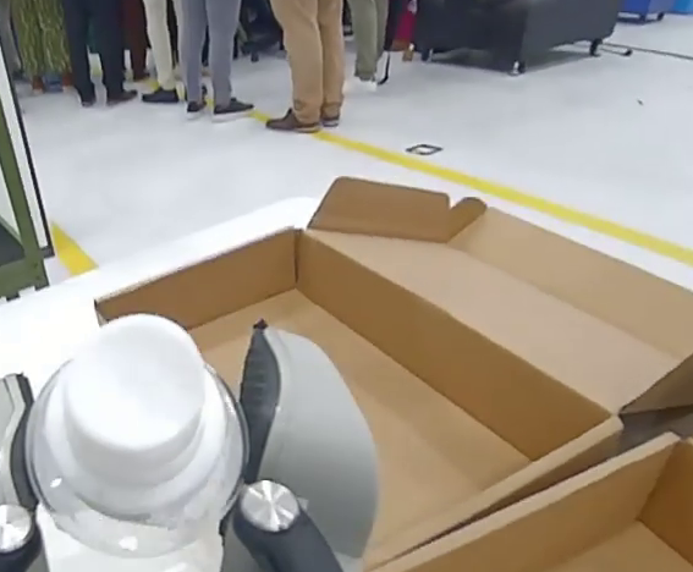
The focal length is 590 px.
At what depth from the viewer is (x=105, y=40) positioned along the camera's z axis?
140.25 inches

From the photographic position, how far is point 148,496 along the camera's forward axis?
0.088m

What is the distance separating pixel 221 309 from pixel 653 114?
2981mm

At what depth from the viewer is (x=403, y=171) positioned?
2.602 metres

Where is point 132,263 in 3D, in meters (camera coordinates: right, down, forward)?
(-0.249, -0.032, 0.666)

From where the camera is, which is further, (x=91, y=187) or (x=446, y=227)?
(x=91, y=187)

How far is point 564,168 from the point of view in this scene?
8.452 ft

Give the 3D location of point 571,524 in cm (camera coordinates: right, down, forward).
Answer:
(12.0, 12.9, 34.6)

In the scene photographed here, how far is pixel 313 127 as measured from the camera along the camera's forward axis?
3.153 m

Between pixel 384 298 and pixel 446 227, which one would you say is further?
pixel 446 227

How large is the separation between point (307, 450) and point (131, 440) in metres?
0.034

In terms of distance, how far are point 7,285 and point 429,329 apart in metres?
0.834

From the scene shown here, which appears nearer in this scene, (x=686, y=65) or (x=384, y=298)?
(x=384, y=298)

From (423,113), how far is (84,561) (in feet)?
10.307

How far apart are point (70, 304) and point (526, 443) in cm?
45.2

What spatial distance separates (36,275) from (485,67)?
137.72 inches

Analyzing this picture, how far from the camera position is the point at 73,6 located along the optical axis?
3415 millimetres

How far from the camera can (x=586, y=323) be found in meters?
0.559

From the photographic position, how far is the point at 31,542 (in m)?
0.072

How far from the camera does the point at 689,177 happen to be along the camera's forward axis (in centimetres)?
247.1

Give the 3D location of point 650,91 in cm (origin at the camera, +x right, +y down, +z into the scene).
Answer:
(140.0, -91.2, 341.0)

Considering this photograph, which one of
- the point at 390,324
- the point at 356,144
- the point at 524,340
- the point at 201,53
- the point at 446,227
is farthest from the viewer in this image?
the point at 201,53

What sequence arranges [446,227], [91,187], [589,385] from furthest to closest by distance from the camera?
[91,187] → [446,227] → [589,385]
